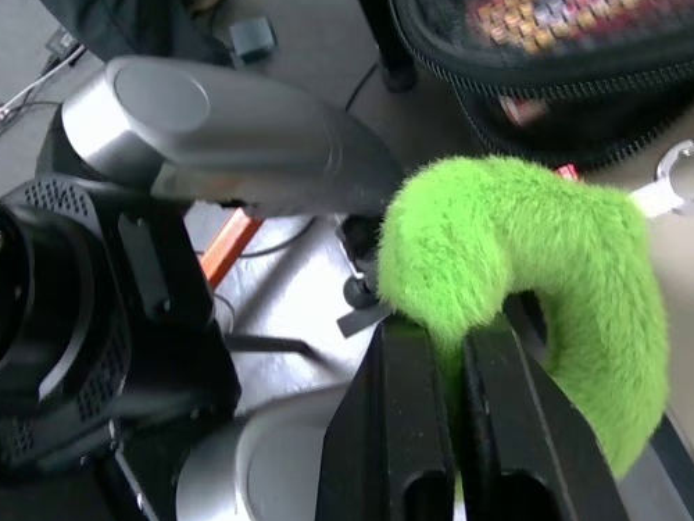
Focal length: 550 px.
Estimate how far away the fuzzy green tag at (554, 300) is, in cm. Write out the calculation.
Physical span: about 5.9 cm
Edges: (386, 212), (668, 360)
Apparent span = sqrt((668 - 386)^2 + (360 - 212)^2) = 318 px
Distance = focal length * physical span / apparent span = 550 * 5.9 / 318 = 10.2 cm
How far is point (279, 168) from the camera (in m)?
0.38
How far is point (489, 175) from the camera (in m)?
0.10
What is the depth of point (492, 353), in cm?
7.7
